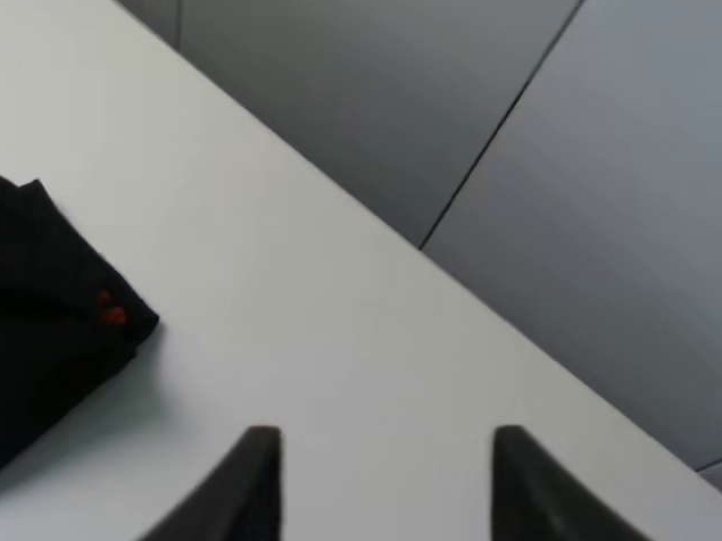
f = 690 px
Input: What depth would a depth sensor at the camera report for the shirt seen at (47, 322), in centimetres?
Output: 49.8
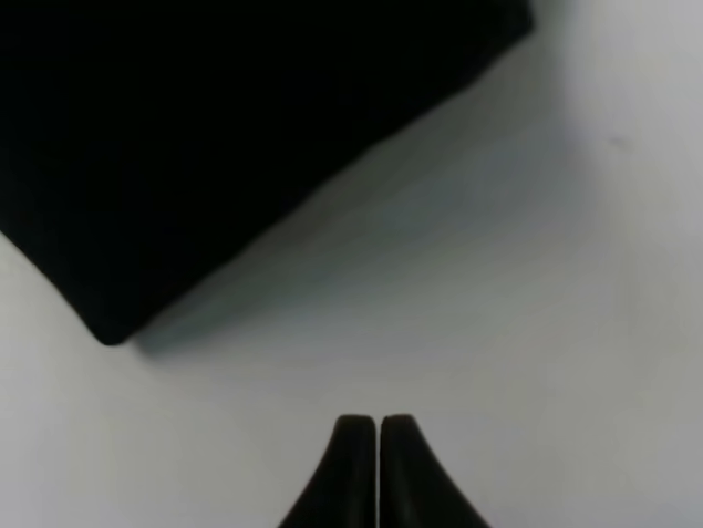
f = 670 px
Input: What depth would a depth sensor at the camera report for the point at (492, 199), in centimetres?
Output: 20.2
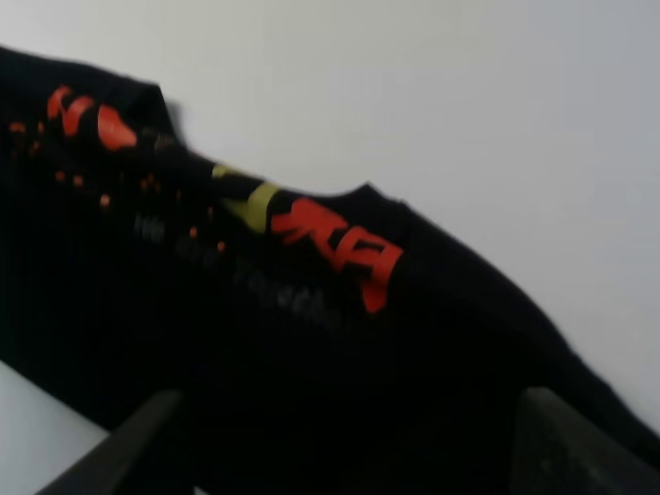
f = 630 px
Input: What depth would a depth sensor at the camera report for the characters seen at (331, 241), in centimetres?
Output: 28.1
